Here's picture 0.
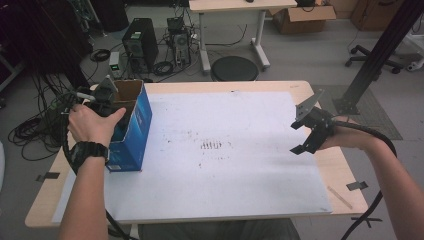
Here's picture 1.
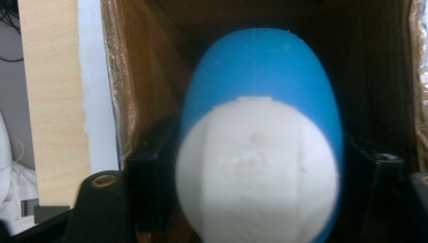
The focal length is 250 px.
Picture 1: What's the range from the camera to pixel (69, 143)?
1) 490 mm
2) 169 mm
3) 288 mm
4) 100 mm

3) 288 mm

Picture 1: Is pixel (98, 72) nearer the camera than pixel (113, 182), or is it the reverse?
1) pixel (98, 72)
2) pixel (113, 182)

2) pixel (113, 182)

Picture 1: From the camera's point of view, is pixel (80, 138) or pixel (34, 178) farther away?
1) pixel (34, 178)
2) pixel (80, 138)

1) pixel (34, 178)

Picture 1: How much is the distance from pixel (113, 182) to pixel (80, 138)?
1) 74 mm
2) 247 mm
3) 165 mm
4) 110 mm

2) 247 mm

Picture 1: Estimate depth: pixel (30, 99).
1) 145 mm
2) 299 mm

2) 299 mm

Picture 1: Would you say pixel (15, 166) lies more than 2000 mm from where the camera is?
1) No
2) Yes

1) No

